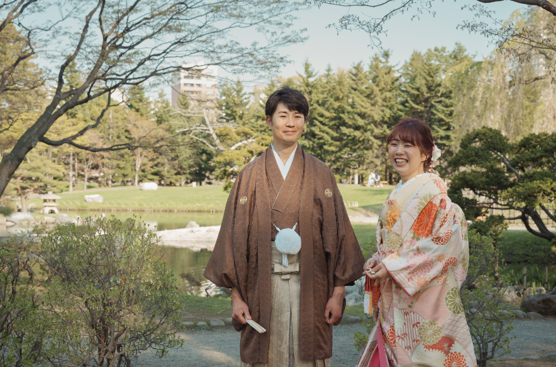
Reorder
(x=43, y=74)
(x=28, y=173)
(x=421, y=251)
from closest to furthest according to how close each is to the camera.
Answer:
(x=421, y=251) → (x=43, y=74) → (x=28, y=173)

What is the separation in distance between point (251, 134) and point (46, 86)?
38.8 ft

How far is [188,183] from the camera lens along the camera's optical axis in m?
34.1

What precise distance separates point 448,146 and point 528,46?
16.6 metres

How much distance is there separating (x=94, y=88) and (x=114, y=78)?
0.84 metres

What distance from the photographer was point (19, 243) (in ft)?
20.9

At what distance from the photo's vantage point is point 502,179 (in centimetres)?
687

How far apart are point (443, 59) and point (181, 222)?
26574mm

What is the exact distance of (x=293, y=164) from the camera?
2.31 meters

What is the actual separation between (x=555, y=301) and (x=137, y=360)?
5.44m

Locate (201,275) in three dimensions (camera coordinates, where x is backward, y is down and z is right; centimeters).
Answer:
(-893, 191, -159)

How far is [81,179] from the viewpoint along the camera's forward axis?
32.2 m

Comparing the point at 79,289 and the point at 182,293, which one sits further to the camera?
the point at 182,293

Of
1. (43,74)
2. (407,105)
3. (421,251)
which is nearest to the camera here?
(421,251)

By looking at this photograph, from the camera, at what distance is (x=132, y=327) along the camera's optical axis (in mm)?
3252

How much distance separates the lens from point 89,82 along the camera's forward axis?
22.0ft

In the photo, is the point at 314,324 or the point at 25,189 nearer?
the point at 314,324

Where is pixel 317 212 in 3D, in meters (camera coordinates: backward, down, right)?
(-2.25, 0.15, 0.21)

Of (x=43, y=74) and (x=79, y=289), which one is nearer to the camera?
(x=79, y=289)

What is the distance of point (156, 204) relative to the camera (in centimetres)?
2430

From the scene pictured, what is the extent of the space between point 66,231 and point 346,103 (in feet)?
85.6

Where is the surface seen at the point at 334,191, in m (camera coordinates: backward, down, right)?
(-2.31, 0.04, 0.30)

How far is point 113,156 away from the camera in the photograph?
29.1 meters
